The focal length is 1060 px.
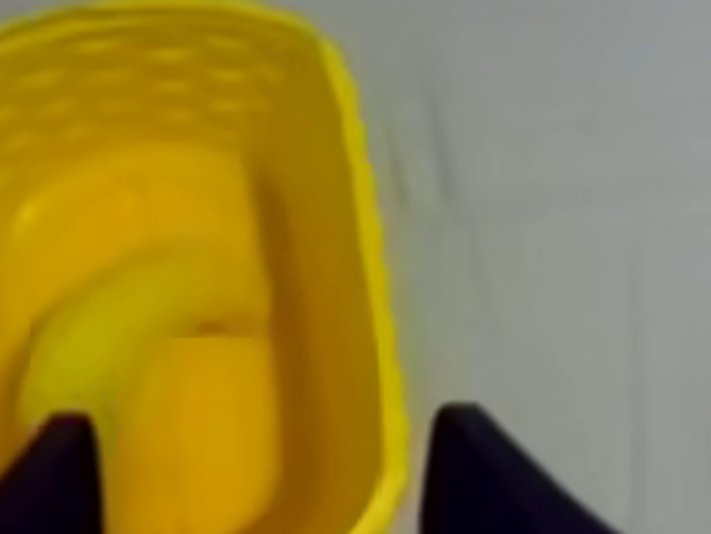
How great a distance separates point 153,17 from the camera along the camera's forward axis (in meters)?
0.382

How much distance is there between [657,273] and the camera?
0.467 meters

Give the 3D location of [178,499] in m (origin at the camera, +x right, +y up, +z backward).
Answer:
(-0.073, -0.098, -0.431)

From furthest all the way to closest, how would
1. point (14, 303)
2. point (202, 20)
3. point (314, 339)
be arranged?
1. point (14, 303)
2. point (314, 339)
3. point (202, 20)

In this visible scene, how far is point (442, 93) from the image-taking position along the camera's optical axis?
49.5cm

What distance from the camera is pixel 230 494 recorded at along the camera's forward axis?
43.1cm

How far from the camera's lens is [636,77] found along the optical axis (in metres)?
0.495

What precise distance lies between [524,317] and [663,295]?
0.065m

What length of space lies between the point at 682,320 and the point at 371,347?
18.7 centimetres

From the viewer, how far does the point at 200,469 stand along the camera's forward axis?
1.426ft

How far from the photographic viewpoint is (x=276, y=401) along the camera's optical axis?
1.454 feet

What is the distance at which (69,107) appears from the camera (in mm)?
430

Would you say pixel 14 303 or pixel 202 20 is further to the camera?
pixel 14 303

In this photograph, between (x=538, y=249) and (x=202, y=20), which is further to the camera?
(x=538, y=249)

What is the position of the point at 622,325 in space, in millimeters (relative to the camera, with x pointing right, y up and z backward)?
(120, -26, -461)

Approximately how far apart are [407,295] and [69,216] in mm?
156

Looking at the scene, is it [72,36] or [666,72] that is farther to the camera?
[666,72]

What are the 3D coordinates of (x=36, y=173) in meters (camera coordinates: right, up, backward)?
(-0.141, 0.042, -0.454)

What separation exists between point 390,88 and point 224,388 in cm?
16.2

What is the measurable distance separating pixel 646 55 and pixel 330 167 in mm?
209

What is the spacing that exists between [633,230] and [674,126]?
0.057m

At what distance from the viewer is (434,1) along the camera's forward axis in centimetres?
51.0

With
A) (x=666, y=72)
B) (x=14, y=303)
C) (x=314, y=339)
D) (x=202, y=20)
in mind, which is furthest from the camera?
(x=666, y=72)
